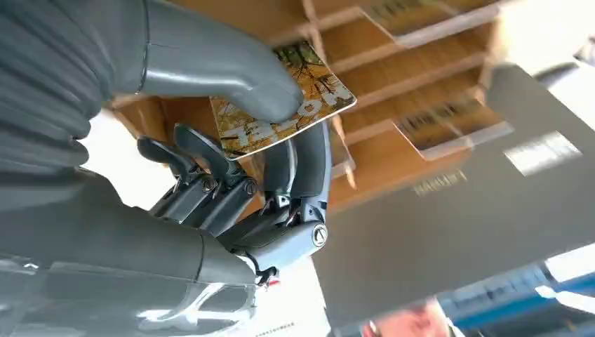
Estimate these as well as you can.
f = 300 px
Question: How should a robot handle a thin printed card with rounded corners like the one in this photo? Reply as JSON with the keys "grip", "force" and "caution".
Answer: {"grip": "pinch the flat faces between thumb and fingers", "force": "light", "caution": "avoid bending the card or creasing its corners"}

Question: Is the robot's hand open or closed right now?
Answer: The hand is partly closed, with the thumb and fingers pinched together.

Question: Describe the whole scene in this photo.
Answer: A dark grey robotic hand with jointed fingers holds a yellow and orange card with white lettering. Behind it is a wooden rack with compartments, with more cards near it, beside a grey surface. The view is tilted and the background is blurry, with bright white areas.

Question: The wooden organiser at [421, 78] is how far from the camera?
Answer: 18.4cm

